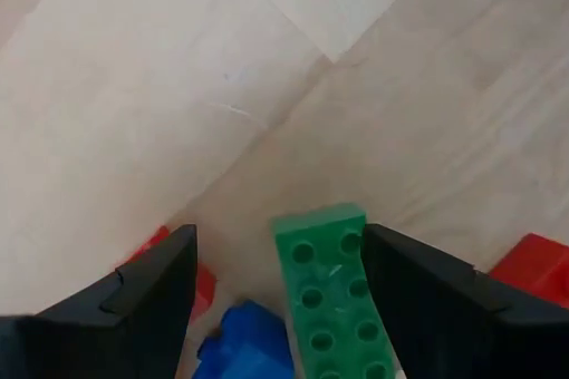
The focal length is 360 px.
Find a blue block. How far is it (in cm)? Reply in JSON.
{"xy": [246, 355], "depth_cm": 12.5}
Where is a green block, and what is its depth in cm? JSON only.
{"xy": [345, 347], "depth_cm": 12.9}
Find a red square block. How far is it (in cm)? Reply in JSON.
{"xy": [543, 268], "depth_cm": 12.8}
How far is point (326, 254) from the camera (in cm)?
12.5
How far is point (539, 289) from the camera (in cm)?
12.5
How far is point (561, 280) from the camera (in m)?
0.12
